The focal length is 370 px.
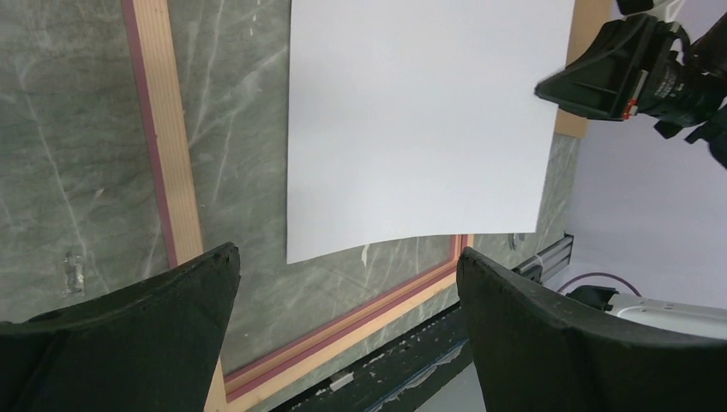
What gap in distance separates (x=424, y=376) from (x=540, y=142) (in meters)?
0.32

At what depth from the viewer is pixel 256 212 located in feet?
0.86

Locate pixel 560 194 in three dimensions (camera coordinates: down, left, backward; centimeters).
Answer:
(-2.7, -38.5, -71.7)

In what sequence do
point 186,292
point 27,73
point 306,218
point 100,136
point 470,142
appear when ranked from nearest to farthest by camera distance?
point 186,292 → point 27,73 → point 100,136 → point 306,218 → point 470,142

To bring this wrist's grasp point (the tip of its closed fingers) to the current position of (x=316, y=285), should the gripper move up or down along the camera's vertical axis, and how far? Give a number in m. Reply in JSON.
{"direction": "down", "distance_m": 0.049}

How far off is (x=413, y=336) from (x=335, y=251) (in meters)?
0.19

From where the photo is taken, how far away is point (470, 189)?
396 millimetres

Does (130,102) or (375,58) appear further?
(375,58)

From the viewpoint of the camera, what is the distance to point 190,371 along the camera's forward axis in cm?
10.7

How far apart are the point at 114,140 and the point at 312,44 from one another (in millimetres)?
144

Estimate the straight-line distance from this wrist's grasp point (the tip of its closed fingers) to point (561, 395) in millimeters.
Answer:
92

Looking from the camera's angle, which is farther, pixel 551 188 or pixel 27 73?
pixel 551 188

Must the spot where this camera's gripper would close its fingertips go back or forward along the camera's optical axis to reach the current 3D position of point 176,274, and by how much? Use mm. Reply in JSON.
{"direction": "back", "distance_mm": 44}

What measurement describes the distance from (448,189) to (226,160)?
0.23m

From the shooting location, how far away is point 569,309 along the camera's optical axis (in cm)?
8.3

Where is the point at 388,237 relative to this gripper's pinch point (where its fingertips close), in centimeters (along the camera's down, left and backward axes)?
(1.1, -3.2, -21.3)

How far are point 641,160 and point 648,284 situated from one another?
250 millimetres

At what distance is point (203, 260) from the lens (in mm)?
118

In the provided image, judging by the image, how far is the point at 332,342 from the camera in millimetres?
319

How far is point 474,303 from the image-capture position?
0.409ft

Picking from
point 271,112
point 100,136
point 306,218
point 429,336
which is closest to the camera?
point 100,136

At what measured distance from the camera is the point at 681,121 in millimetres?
403

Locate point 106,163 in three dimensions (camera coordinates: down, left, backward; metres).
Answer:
(-0.024, 0.136, -0.194)

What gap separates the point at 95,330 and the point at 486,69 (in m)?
0.36

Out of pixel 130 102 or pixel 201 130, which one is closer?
pixel 130 102

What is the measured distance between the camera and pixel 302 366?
11.74 inches

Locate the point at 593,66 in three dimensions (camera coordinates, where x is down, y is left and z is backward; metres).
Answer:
(-0.143, -0.233, -0.370)
